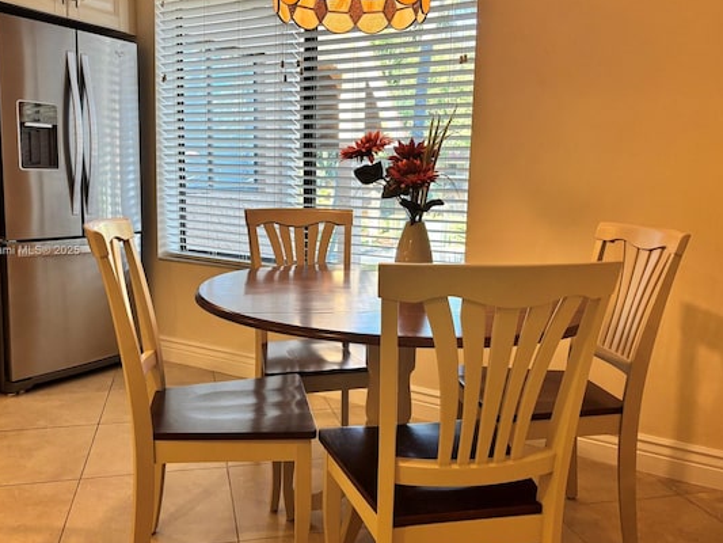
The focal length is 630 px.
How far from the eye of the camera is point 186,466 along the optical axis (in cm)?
238

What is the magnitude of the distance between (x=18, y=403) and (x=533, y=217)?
8.06 feet

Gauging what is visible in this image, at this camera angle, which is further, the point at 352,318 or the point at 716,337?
the point at 716,337

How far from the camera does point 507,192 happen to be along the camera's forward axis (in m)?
2.60

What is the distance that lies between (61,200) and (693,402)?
2.88 meters

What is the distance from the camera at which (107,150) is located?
127 inches

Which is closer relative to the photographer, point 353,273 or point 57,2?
point 353,273

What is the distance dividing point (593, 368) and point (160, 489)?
1.67 metres

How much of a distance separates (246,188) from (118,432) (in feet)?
4.46

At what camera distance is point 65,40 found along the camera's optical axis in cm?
295

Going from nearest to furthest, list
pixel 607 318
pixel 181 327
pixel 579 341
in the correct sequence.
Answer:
pixel 579 341
pixel 607 318
pixel 181 327

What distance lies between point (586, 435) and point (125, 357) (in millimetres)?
1262

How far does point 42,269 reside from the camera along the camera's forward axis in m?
3.01

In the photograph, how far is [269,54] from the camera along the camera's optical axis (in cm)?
313

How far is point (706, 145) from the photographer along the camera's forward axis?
2253mm

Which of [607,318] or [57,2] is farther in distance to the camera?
[57,2]

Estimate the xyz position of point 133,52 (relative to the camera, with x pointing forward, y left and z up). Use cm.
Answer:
(334, 123, 118)

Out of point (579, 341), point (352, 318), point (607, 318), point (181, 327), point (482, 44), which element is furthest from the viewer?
point (181, 327)

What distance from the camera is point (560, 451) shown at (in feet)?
4.37

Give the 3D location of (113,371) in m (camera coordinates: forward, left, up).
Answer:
(3.42, 1.35, -0.54)

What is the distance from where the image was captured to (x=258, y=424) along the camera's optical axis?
5.19 ft

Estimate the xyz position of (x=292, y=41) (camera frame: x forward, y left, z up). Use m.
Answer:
(3.06, 0.34, 1.13)

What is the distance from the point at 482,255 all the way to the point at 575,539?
1.13 metres
